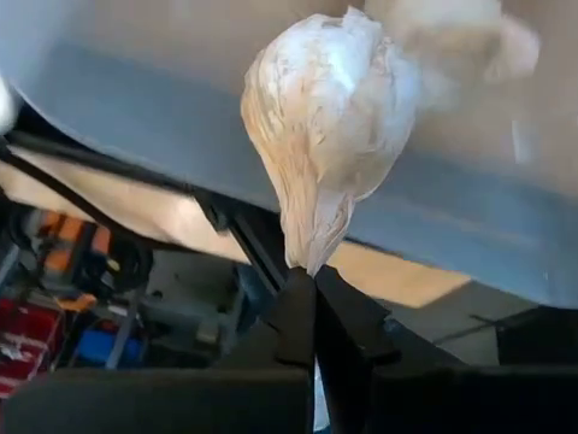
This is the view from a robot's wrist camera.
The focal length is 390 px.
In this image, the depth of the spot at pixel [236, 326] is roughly 229cm.
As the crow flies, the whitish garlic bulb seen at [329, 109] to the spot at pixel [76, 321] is 356cm.
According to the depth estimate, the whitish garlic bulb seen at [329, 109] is 10cm from the camera.
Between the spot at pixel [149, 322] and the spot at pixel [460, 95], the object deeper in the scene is the spot at pixel [149, 322].
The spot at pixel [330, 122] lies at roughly 10cm from the camera.
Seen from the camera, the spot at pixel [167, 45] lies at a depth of 17cm.
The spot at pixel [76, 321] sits 308cm from the camera.
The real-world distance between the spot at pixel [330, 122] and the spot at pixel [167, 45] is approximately 10cm.
